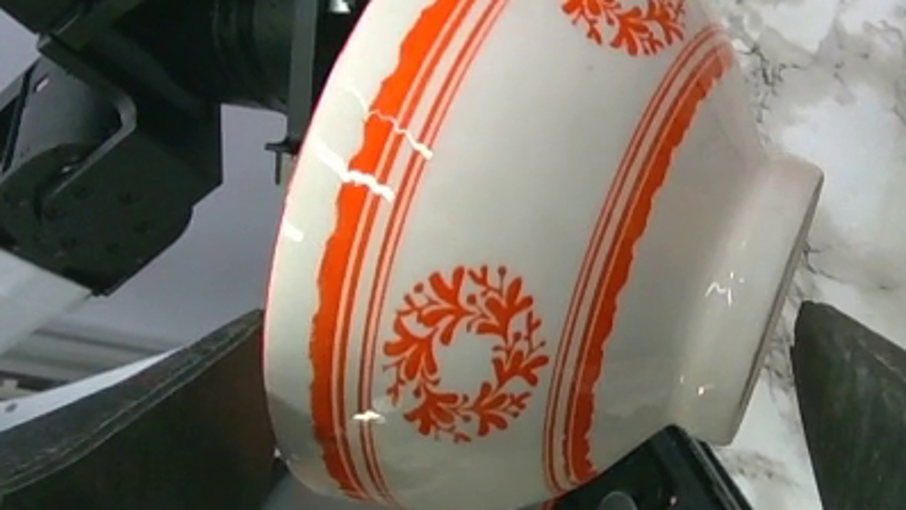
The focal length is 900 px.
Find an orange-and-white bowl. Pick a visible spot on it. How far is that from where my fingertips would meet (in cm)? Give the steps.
Where the fingertips would meet: at (536, 328), depth ~ 14.9 cm
Orange-and-white bowl: at (545, 226), depth ~ 11.1 cm
Forward = object depth - fingertip depth = 11.1 - 14.9 = -3.8 cm
Right of the fingertips ~ 0.3 cm
Down from the fingertips ~ -1.8 cm
Total distance = sqrt(forward**2 + right**2 + down**2) = sqrt((-3.8)**2 + 0.3**2 + (-1.8)**2) = 4.2 cm
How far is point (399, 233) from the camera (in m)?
0.108
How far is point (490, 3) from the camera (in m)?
0.113
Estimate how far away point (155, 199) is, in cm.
29.2
